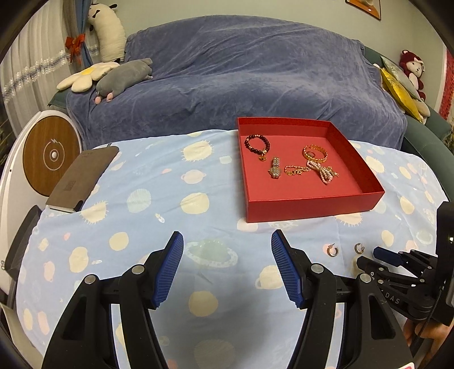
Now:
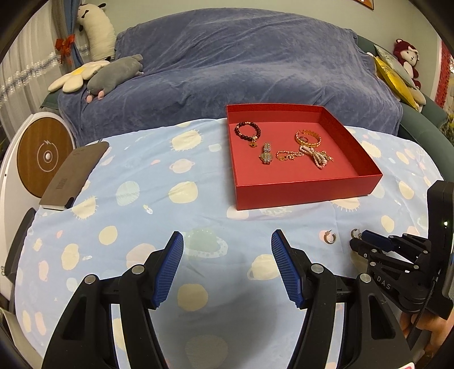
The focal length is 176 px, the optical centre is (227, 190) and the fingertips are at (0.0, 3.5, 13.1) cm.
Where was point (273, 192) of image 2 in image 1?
[281, 206]
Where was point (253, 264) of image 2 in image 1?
[260, 274]
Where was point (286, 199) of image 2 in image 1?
[293, 214]
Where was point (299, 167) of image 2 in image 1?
[306, 182]
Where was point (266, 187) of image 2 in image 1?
[276, 203]
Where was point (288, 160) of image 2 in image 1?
[295, 175]
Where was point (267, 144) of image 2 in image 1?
[276, 158]
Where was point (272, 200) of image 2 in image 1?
[281, 214]
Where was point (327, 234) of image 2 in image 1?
[330, 247]
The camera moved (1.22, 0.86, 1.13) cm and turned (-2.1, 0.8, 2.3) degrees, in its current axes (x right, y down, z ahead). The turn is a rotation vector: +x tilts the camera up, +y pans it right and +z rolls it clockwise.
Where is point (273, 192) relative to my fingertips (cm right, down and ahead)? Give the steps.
Same point in image 1: (281, 206)
Lens distortion: small
Corrected for the turn = (281, 206) rotated by (2.1, -0.8, -2.3) degrees = (279, 197)
Parallax in x = 279 - 273 = 6 px, too small to triangulate
Depth by eye: about 21.0 cm
Right of the camera = (x - centre x) * depth / focal length = (273 - 227) * 21.0 / 176 = 5.5 cm
Down from the camera = (y - centre y) * depth / focal length = (192 - 190) * 21.0 / 176 = 0.2 cm
Offset = (right, down, depth) - fingertips = (5.5, 0.2, 21.0) - (0.0, 3.5, 13.1) = (5.5, -3.3, 7.9) cm
If I closed now, would that point be between the fingertips? no
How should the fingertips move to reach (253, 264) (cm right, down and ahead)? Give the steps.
Same point in image 1: (260, 274)
Lens distortion: small
Corrected for the turn = (260, 274) rotated by (2.1, -0.8, -2.3) degrees = (260, 265)
Parallax in x = 260 - 253 = 7 px, too small to triangulate
Depth by eye: about 18.6 cm
Right of the camera: about 2.9 cm
Down from the camera: about 8.4 cm
Offset = (right, down, depth) - fingertips = (2.9, 8.4, 18.6) - (0.0, 3.5, 13.1) = (2.9, 4.9, 5.5) cm
If I closed now, would that point be between the fingertips? no
